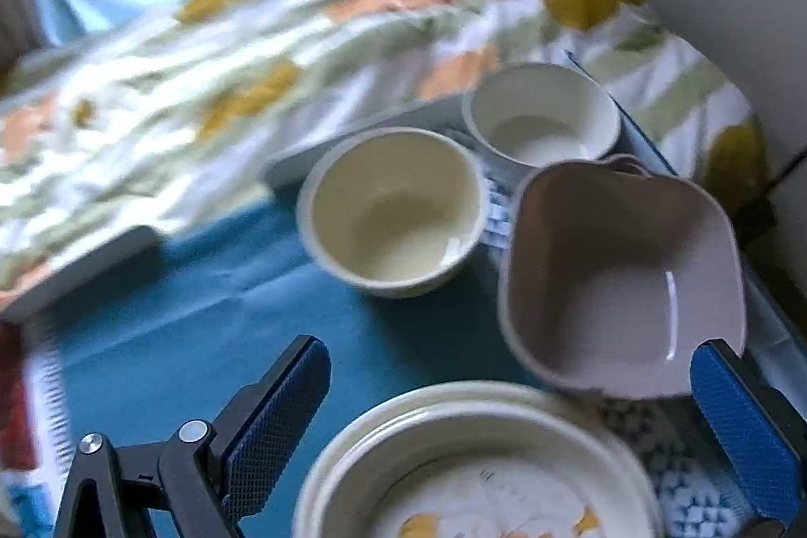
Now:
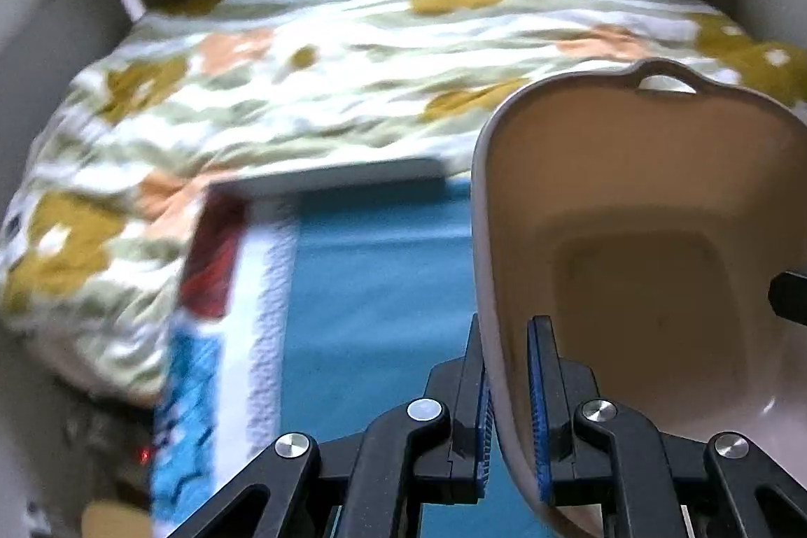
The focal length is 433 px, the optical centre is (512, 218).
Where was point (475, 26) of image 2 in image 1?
[245, 17]
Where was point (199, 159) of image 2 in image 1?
[16, 263]
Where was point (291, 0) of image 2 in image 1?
[74, 48]
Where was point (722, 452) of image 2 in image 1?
on the gripper
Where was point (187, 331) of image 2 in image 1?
[21, 488]
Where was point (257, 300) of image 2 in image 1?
[52, 440]
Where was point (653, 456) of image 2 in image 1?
on the gripper
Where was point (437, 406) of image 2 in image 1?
on the gripper
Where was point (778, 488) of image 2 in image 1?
on the gripper
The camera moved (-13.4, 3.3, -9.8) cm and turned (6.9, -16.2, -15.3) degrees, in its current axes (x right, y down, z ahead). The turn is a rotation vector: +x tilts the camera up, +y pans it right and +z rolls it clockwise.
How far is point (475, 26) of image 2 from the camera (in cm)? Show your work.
In image 1: (245, 17)
Lens distortion: too large to triangulate
Estimated depth: about 96.7 cm
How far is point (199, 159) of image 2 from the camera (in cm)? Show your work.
In image 1: (16, 263)
Lens distortion: too large to triangulate
Estimated depth: about 70.0 cm
